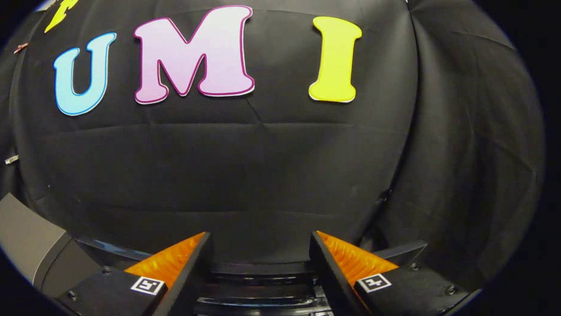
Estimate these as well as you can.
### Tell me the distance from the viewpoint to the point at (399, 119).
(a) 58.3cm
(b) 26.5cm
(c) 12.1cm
(a) 58.3cm

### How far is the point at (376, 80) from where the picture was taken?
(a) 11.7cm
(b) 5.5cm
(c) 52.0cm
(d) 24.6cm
(c) 52.0cm

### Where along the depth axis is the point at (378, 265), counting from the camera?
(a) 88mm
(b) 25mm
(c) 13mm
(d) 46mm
(a) 88mm

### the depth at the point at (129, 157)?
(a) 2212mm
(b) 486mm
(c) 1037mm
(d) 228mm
(b) 486mm

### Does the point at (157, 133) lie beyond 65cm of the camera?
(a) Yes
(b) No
(b) No

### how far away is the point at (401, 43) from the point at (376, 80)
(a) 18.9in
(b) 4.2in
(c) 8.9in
(c) 8.9in

